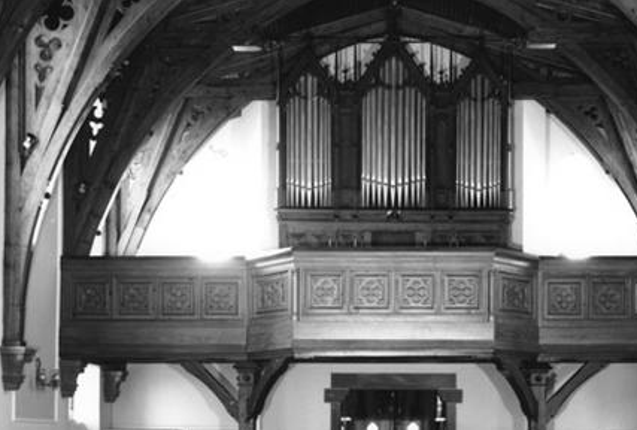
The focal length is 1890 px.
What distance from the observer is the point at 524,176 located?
27.5 meters

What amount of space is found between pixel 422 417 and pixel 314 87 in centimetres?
779

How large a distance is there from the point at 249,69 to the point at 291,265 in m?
5.19

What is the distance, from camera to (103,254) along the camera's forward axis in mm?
26240

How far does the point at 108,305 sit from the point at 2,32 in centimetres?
713

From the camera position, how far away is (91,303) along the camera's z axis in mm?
23872

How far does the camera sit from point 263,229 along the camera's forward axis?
2738 cm

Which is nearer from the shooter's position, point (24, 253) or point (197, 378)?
point (24, 253)

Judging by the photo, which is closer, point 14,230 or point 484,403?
point 14,230

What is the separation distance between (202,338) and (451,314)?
3359 mm

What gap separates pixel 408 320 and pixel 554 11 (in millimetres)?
4690

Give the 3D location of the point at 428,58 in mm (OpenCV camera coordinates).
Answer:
(1535, -2169, 26234)

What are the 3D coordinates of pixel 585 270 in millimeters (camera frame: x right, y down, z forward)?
(3327, 699, 23477)

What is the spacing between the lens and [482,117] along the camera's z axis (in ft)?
84.1

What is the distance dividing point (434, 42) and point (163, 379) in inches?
263

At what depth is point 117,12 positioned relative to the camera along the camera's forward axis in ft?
68.4

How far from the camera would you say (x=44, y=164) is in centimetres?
2086

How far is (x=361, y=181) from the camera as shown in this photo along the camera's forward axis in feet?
83.6

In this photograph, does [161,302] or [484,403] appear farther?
[484,403]

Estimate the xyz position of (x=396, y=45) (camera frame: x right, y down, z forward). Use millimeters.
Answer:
(1050, -2295, 25565)

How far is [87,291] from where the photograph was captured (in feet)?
78.3
